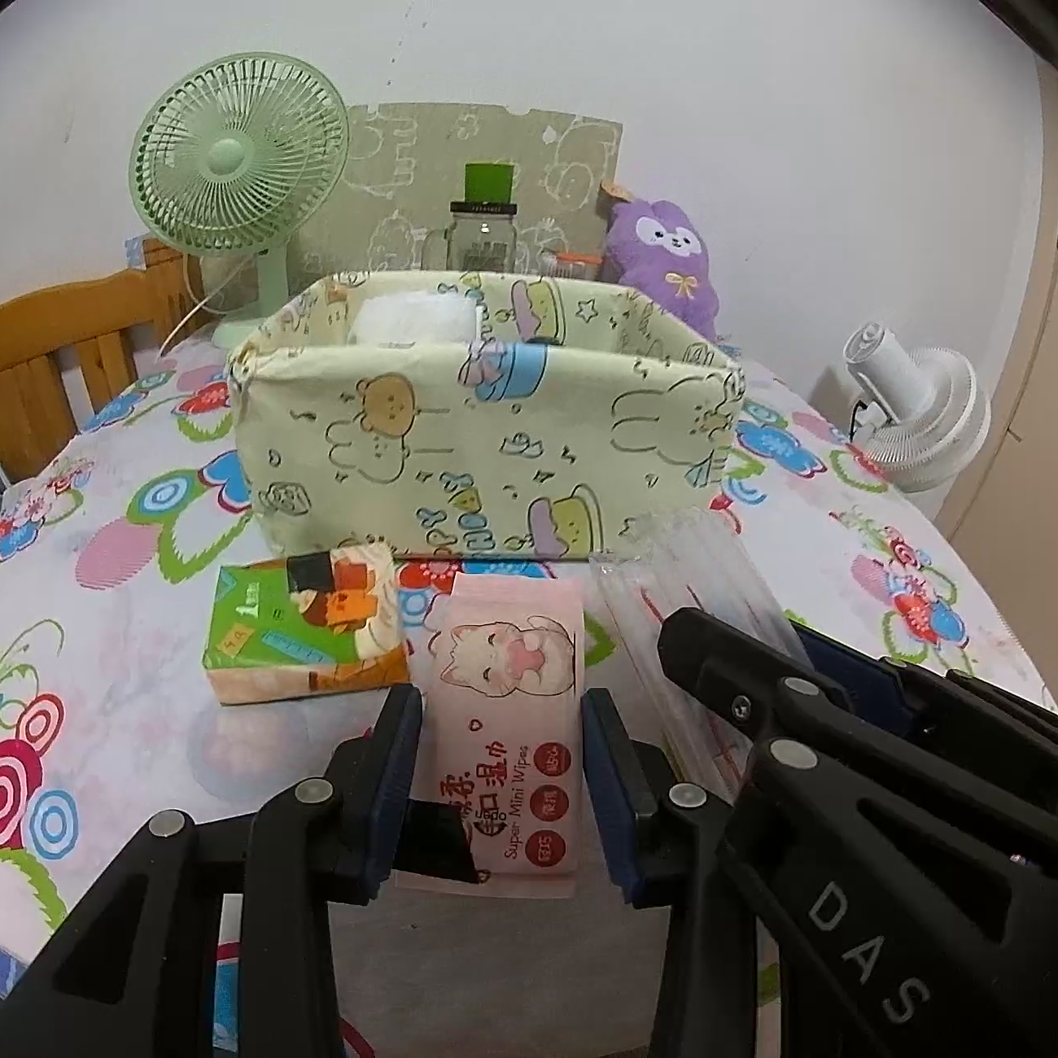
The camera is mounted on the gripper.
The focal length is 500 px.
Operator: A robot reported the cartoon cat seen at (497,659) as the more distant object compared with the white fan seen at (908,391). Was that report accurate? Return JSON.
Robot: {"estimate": "no"}
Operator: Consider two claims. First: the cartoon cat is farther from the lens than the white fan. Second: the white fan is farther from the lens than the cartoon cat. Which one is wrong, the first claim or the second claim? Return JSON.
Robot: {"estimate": "the first claim"}
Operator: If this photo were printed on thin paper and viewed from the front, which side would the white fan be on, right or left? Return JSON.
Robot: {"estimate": "right"}
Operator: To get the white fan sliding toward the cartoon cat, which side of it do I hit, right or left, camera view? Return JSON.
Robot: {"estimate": "right"}
